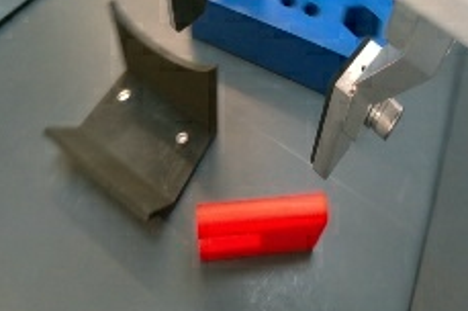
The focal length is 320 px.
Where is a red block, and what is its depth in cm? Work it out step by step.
Pixel: (287, 224)
Edges: (199, 232), (327, 220)
Size in pixels = √((327 - 199)² + (232 - 220)²) = 129 px
True size ≈ 9.7 cm
Distance from the camera = focal length · true size / size in pixels = 320 · 9.7 / 129 = 24.1 cm
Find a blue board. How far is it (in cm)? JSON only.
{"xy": [305, 19], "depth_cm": 33.8}
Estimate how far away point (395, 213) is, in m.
0.300
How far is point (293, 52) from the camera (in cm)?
34.2
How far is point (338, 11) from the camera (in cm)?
34.6
